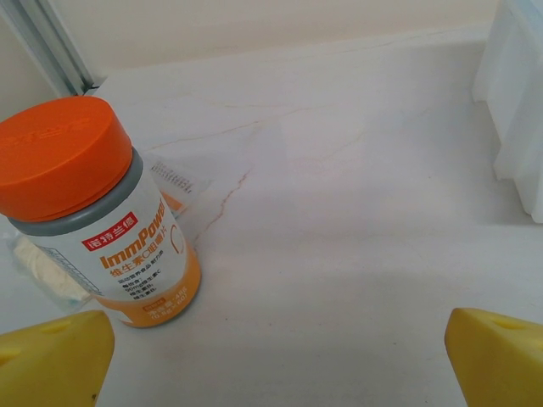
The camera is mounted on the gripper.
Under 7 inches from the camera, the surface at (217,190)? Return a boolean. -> False
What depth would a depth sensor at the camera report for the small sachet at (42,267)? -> 8.3 inches.
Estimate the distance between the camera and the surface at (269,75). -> 14.1 inches.
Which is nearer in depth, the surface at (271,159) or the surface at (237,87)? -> The surface at (271,159).
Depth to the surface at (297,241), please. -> 8.0 inches.
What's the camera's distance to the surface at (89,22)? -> 15.8 inches.
